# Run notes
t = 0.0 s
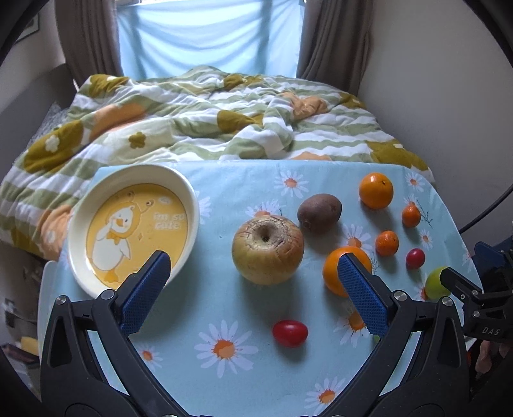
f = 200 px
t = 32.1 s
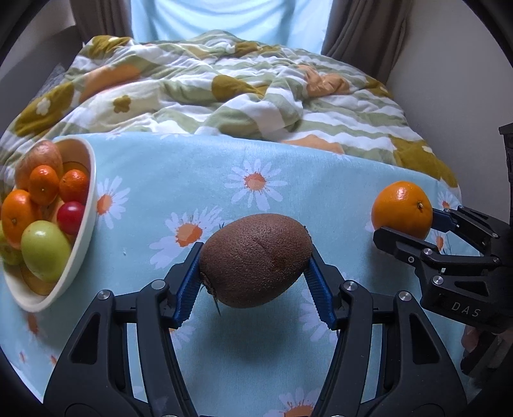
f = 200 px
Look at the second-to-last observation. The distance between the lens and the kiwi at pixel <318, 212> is 9.1 inches.
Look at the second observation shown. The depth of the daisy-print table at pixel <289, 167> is 7.7 inches.
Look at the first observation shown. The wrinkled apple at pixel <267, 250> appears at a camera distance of 6.7 inches.
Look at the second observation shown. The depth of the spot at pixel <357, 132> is 19.5 inches.
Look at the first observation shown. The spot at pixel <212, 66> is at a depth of 46.5 inches.
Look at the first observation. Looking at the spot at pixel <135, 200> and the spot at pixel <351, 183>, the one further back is the spot at pixel <351, 183>.
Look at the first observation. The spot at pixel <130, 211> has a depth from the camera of 9.5 inches.
